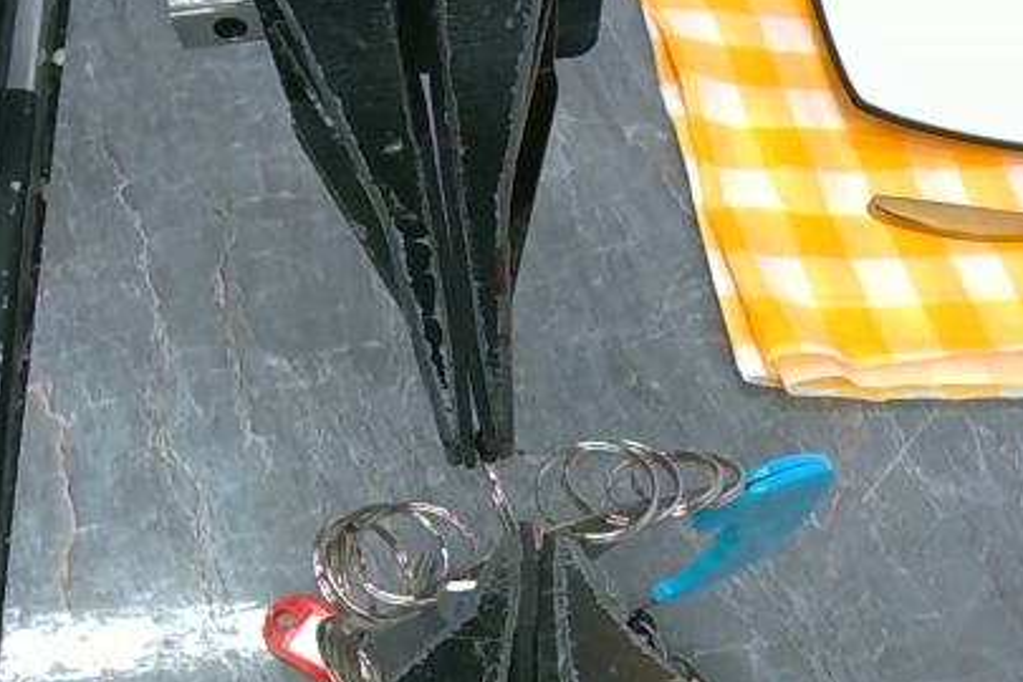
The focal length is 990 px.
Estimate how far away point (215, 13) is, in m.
0.17
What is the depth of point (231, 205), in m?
0.39
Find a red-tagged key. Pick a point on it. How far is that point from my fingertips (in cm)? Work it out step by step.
Where the fingertips would meet: pixel (541, 570), depth ≈ 14.9 cm
Red-tagged key: pixel (296, 617), depth ≈ 31.7 cm
Forward = object depth - fingertip depth = 31.7 - 14.9 = 16.8 cm
Right of the fingertips ≈ -8.1 cm
Down from the fingertips ≈ 3.9 cm
Straight-line distance = √(forward² + right² + down²) = √(16.8² + (-8.1)² + 3.9²) = 19.1 cm
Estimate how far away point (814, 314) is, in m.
0.41
